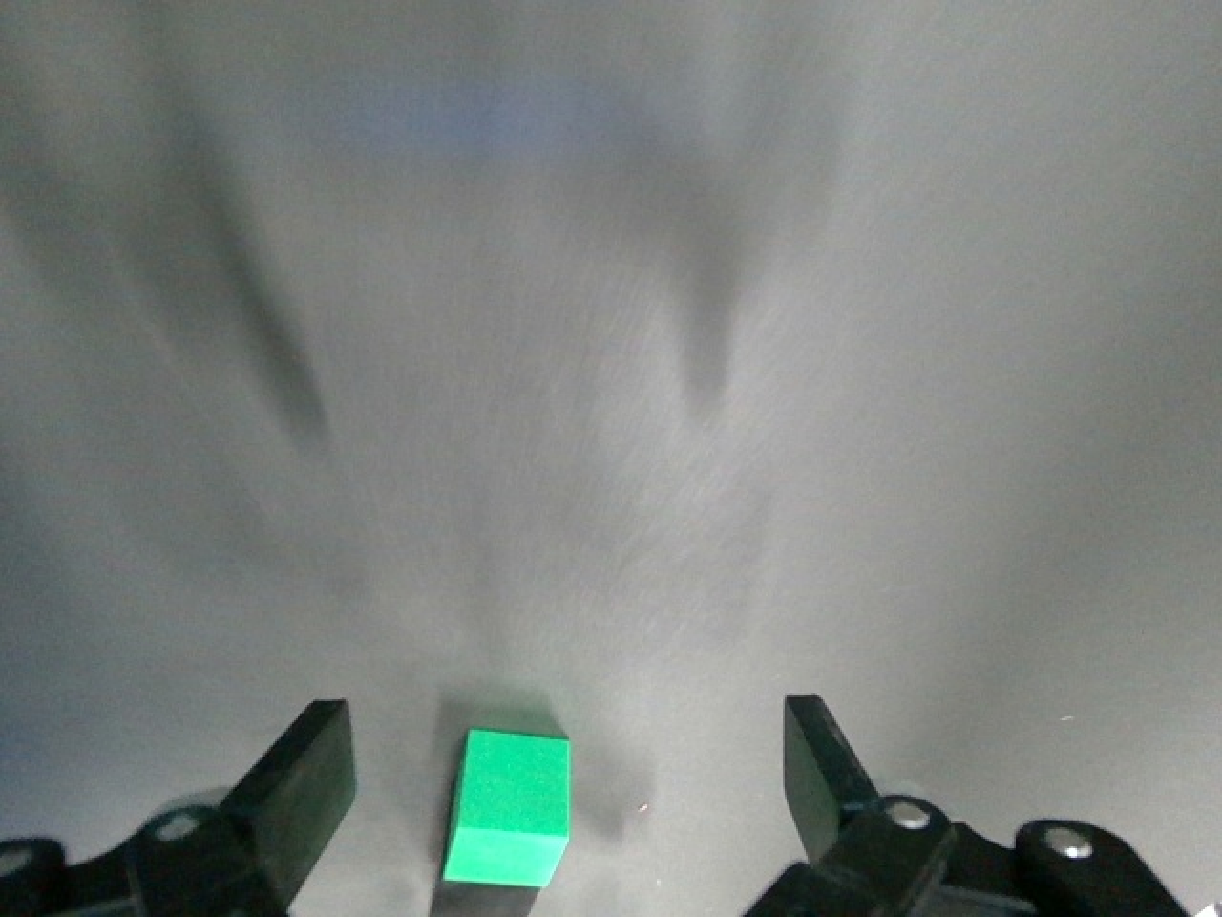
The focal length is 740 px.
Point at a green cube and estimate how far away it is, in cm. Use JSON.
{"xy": [510, 801], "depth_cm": 22.7}
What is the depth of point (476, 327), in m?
0.159
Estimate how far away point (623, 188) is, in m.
0.143
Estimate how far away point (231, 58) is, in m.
0.126
